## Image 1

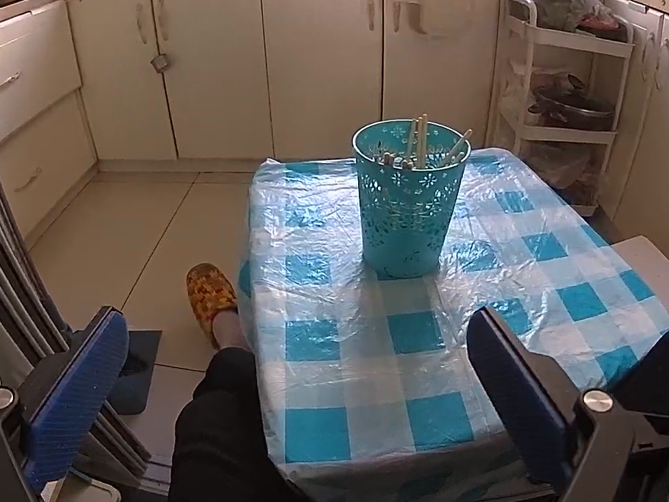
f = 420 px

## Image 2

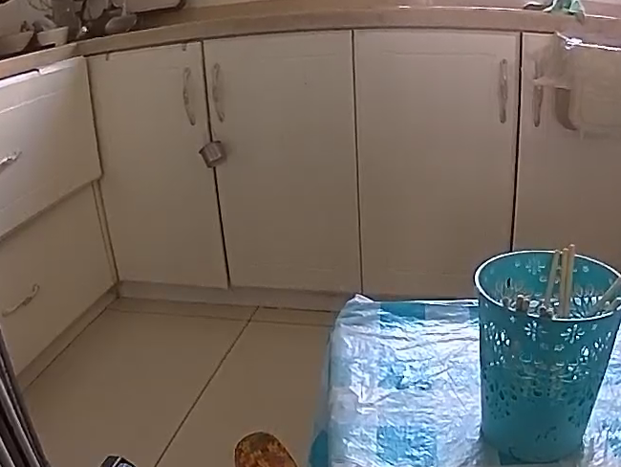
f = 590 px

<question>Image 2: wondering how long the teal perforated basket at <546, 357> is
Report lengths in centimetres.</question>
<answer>I'd put the teal perforated basket at <546, 357> at 19.2 cm.</answer>
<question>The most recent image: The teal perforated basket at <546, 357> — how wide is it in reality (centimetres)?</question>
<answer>My estimate is 11.1 cm.</answer>
